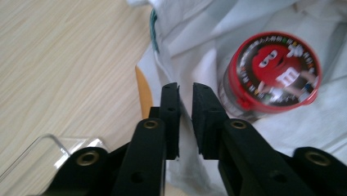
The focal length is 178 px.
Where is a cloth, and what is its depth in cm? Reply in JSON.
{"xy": [204, 42], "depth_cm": 18.8}
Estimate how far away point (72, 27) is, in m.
0.252
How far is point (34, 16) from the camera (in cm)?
26.4
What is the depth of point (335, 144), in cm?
16.6
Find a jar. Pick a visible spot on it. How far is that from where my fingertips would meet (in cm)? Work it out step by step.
Where the fingertips would meet: at (189, 101), depth ≈ 11.2 cm
Jar: at (273, 73), depth ≈ 13.2 cm
Forward = object depth − fingertip depth = 13.2 − 11.2 = 2.0 cm
Right of the fingertips ≈ 6.4 cm
Down from the fingertips ≈ -2.0 cm
Distance = √(forward² + right² + down²) = √(2.0² + 6.4² + (-2.0)²) = 7.0 cm
